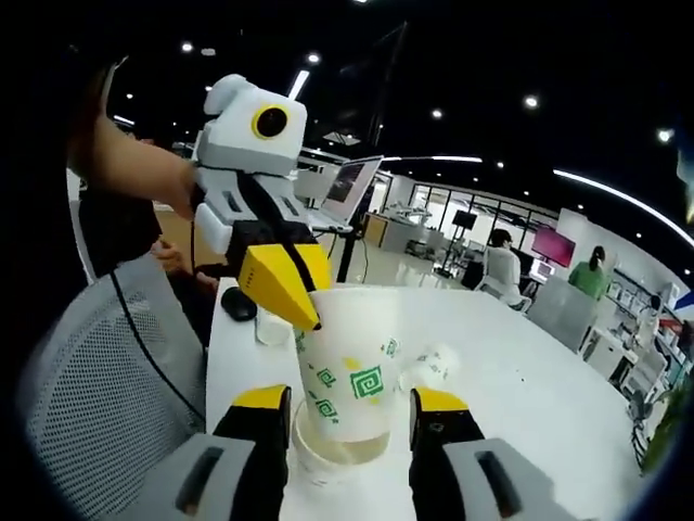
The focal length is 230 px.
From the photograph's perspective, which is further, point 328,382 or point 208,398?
point 208,398

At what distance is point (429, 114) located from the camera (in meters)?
2.801

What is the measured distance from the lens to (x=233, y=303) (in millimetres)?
395

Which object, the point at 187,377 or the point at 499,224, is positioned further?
the point at 499,224

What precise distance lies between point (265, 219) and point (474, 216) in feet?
14.468

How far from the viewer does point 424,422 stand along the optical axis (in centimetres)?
7.2

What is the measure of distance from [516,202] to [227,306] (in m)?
5.881

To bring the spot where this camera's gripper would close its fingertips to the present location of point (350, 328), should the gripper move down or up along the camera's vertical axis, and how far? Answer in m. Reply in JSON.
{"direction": "up", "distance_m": 0.032}

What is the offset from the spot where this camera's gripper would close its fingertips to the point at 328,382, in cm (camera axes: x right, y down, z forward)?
(-2.2, -0.3, -2.2)

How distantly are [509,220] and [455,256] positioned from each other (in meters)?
1.668

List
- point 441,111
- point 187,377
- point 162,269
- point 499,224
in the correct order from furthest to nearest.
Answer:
point 499,224
point 441,111
point 162,269
point 187,377

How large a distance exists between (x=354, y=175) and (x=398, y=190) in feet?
16.321

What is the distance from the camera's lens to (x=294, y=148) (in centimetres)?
14.9

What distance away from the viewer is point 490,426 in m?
0.255

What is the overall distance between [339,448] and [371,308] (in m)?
0.099

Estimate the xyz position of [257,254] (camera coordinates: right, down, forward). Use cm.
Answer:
(-4.2, -1.1, 9.9)

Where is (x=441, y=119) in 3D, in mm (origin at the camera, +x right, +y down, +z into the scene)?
(1507, -2568, 2815)

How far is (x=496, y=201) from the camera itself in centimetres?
440.8

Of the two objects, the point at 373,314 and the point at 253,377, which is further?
the point at 253,377

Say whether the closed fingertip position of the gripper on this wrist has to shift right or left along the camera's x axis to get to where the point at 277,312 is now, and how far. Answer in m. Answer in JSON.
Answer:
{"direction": "left", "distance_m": 0.045}

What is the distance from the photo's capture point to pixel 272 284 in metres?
0.100

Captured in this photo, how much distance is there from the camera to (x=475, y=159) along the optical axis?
3321 millimetres

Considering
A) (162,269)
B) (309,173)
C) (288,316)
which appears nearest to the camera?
(288,316)

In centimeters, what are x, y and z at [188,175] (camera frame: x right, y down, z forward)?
(-13.5, -8.7, 14.3)

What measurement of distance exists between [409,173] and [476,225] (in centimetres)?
213.7

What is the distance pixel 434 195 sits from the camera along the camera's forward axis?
5.078m

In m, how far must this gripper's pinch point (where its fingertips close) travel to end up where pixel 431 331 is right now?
0.446
